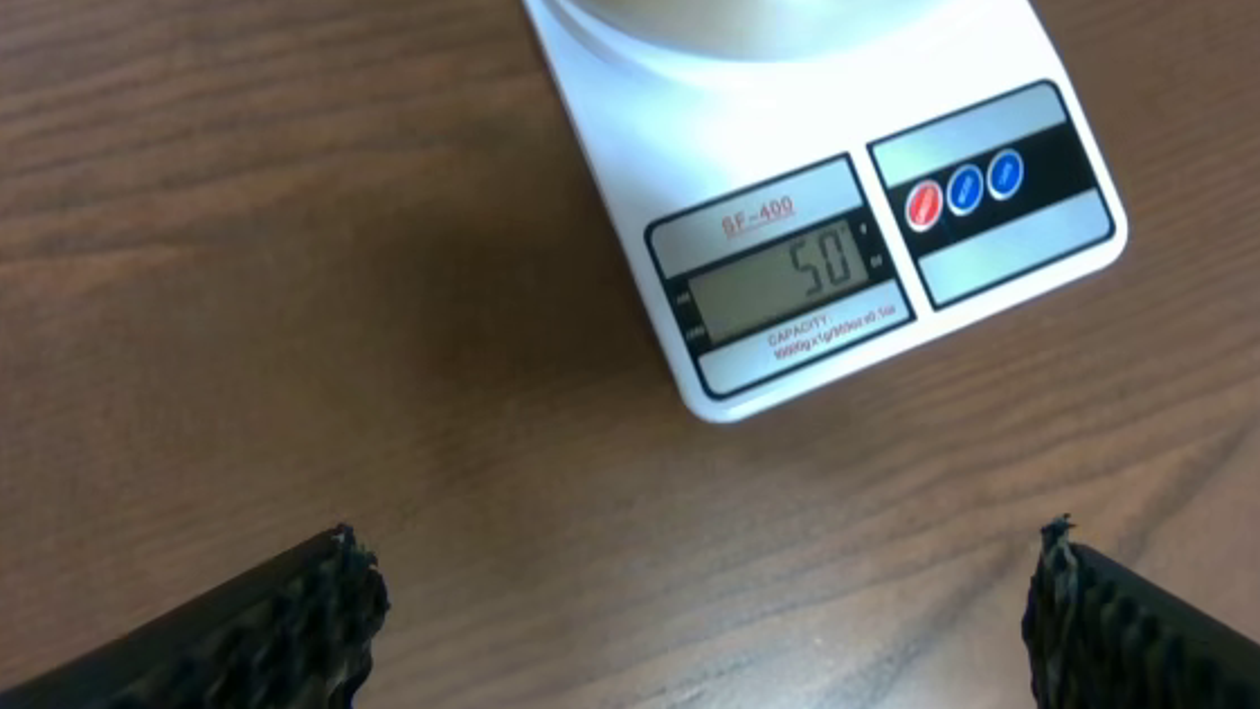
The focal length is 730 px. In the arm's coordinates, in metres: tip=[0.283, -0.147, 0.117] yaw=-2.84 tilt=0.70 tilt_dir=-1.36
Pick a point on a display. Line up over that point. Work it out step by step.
Display: at (806, 268)
Where the gripper would land: (674, 538)
Offset right in the image ≈ 0.037 m
Offset up in the image ≈ 0.079 m
Image right, in the arm's axes = (cos(yaw), sin(yaw)) = (cos(-2.84), sin(-2.84)) = (-0.955, -0.297)
Image up, in the arm's axes = (-sin(yaw), cos(yaw)) = (0.297, -0.955)
Move = offset right · image right + offset up · image up = 0.037 · (-0.955, -0.297) + 0.079 · (0.297, -0.955) = (-0.012, -0.086) m
Target = tip + move = (0.283, -0.147) + (-0.012, -0.086) = (0.271, -0.233) m
Distance to move = √((-0.012)² + (-0.086)²) = 0.087 m
Already lined up (within 0.02 m)? 0.087 ≥ 0.02, so no
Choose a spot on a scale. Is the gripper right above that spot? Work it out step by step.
Scale: at (862, 192)
Where the gripper would land: (674, 538)
Offset right in the image ≈ 0.054 m
Offset up in the image ≈ 0.102 m
Image right, in the arm's axes = (cos(yaw), sin(yaw)) = (cos(-2.84), sin(-2.84)) = (-0.955, -0.297)
Image up, in the arm's axes = (-sin(yaw), cos(yaw)) = (0.297, -0.955)
Move = offset right · image right + offset up · image up = 0.054 · (-0.955, -0.297) + 0.102 · (0.297, -0.955) = (-0.021, -0.113) m
Target = tip + move = (0.283, -0.147) + (-0.021, -0.113) = (0.262, -0.260) m
Distance to move = √((-0.021)² + (-0.113)²) = 0.115 m
Lined up (within 0.02 m)? 0.115 ≥ 0.02, so no
